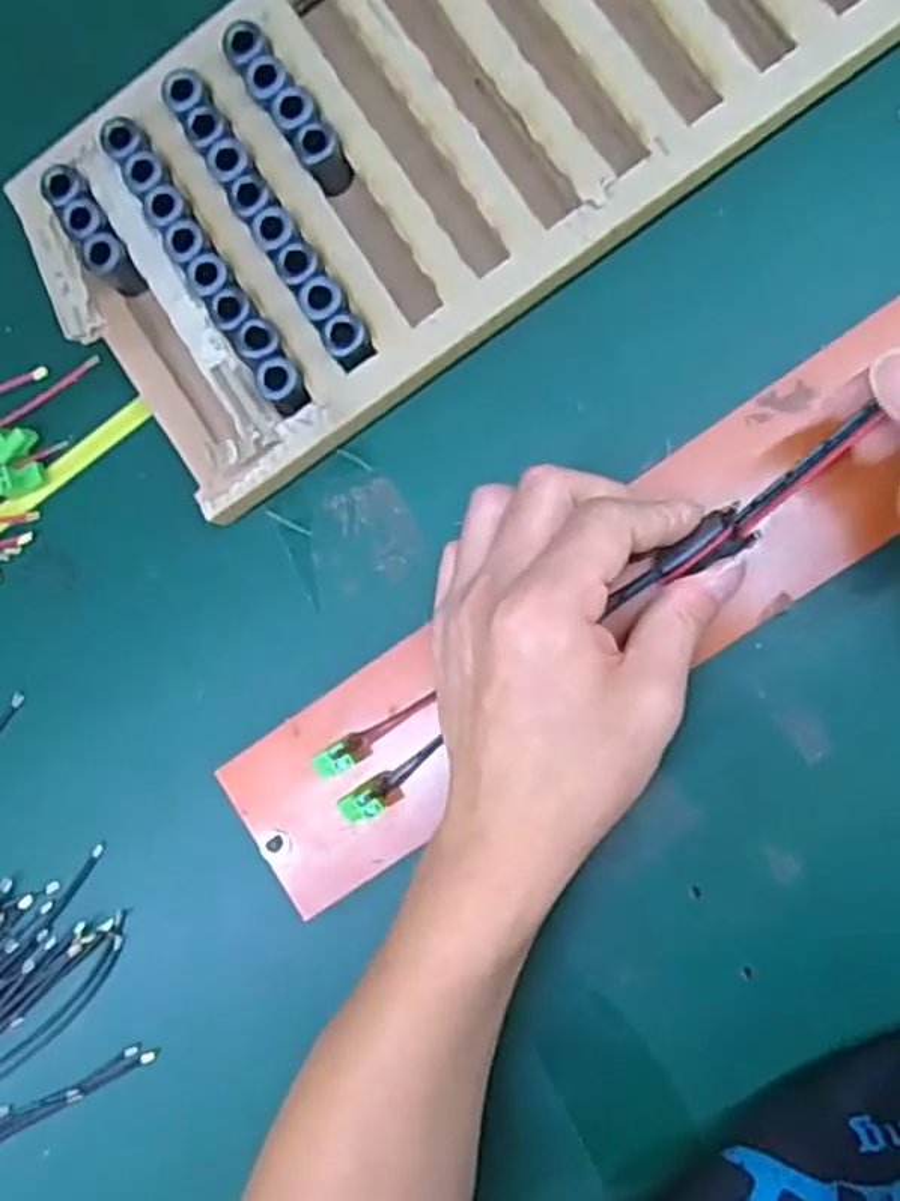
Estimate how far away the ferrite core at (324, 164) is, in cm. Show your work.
Endpoints: (306, 125), (345, 192)
Physical size ≈ 3.1 cm
Size in pixels = √((345 − 306)² + (192 − 125)²) = 78 px
Focal length ≈ 910 px
Depth = focal length × physical size / size in pixels = 910 × 3.1 / 78 = 36.2 cm
